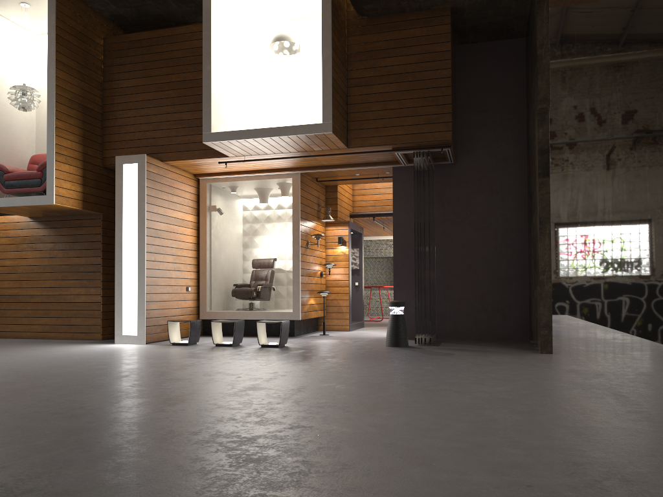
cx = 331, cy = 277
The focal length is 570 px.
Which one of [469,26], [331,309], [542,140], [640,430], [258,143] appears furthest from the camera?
[331,309]

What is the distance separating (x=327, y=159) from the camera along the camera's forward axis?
967 cm

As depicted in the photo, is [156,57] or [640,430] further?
[156,57]

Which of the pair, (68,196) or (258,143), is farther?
(68,196)

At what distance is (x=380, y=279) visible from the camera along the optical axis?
67.7 feet

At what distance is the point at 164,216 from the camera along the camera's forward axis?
32.3ft

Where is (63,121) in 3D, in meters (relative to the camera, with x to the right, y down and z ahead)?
(-4.28, -2.48, 9.15)

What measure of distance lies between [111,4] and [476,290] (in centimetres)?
790

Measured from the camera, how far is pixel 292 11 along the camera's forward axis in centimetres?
984

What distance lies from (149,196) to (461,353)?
18.2 ft

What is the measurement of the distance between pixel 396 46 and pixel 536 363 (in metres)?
5.19

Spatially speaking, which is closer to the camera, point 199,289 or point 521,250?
point 521,250

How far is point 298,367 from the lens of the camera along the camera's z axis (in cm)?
634

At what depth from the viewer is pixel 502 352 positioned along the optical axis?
7754mm

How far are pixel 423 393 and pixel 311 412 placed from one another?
1.13 meters

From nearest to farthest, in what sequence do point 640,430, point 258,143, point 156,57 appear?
point 640,430 < point 258,143 < point 156,57

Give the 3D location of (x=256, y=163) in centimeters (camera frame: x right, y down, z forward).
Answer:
(-130, -197, 993)

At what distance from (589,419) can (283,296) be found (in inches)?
353

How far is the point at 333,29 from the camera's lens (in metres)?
8.21

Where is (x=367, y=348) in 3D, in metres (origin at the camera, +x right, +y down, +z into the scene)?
(0.53, 1.04, 8.38)

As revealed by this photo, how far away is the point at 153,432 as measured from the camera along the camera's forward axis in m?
3.42

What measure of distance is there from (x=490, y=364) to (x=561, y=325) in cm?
787

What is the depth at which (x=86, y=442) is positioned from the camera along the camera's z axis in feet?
10.5
